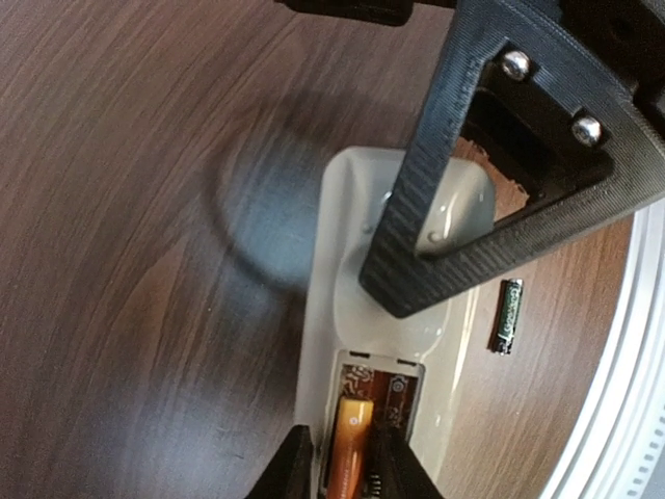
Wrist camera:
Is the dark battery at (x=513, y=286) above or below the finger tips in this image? above
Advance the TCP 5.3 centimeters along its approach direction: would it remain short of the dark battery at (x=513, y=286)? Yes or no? yes
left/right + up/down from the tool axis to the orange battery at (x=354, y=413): 0.3 centimeters right, then 1.2 centimeters up
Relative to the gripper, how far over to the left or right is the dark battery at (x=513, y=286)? 9.4 centimeters right
